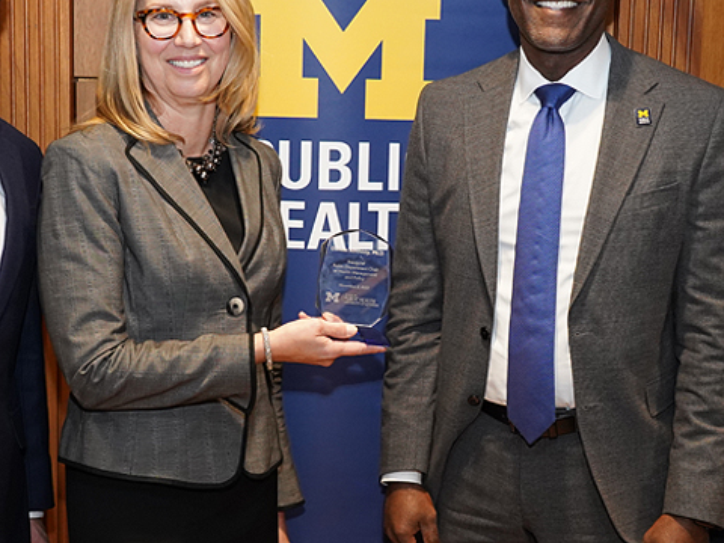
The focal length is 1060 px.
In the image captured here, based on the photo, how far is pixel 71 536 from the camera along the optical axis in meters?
1.94

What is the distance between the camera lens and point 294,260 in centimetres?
257

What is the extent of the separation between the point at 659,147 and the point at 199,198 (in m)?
0.83

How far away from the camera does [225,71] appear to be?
1995mm

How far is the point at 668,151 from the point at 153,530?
3.73 ft

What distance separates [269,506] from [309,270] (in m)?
0.71

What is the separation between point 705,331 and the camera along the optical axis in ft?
6.29

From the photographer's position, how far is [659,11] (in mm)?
2526

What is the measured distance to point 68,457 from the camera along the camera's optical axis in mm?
1897

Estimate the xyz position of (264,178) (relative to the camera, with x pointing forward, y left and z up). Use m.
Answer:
(2.04, 0.19, 0.18)

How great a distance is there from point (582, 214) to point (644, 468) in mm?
474

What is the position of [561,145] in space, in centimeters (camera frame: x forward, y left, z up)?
(195, -36, 23)

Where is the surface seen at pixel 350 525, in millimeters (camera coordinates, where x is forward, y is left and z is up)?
(2625, 28, -633)

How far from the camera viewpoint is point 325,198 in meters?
2.55

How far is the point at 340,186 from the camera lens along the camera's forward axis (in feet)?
8.36

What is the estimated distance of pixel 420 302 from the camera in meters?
2.08

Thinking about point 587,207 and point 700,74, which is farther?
point 700,74

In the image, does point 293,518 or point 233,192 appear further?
point 293,518

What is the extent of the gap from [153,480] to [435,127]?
85 cm

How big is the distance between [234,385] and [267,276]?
0.75ft

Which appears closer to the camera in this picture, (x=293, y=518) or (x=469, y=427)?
(x=469, y=427)
